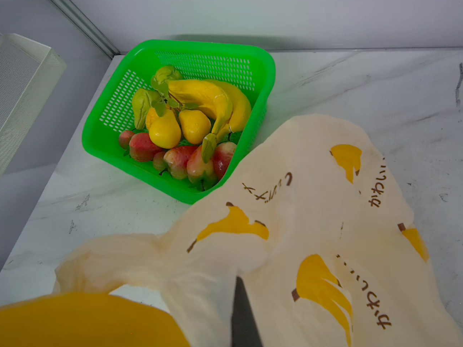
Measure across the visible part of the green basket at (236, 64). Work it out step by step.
Physical size ≈ 26.4 cm
Opposite edges: (143, 181), (216, 43)
Size in the image = √((216 − 143)² + (181 − 43)²) = 156 px
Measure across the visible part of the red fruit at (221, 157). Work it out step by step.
Physical size ≈ 5.3 cm
Opposite edges: (215, 172), (229, 141)
Size in the image = √((229 − 215)² + (172 − 141)²) = 34 px
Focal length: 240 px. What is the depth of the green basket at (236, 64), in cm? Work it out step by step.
Depth = focal length × physical size / size in the image = 240 × 26.4 / 156 = 40.6 cm
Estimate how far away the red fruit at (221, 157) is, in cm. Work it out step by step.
Depth = focal length × physical size / size in the image = 240 × 5.3 / 34 = 37.4 cm
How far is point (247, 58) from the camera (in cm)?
41.3
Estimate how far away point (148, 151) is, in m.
0.494
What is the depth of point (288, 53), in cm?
49.4
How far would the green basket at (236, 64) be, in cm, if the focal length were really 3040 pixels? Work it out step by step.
Depth = focal length × physical size / size in the image = 3040 × 26.4 / 156 = 514.5 cm
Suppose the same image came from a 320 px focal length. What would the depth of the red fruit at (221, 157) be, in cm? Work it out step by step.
Depth = focal length × physical size / size in the image = 320 × 5.3 / 34 = 49.9 cm
